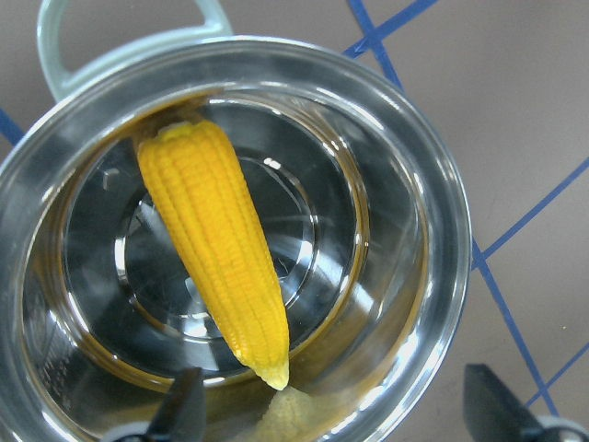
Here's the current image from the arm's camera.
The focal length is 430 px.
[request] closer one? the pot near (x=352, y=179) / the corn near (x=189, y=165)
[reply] the corn
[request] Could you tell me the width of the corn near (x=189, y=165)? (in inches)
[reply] about 1.8 inches
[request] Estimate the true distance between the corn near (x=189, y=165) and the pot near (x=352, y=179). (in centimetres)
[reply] about 12.0 centimetres
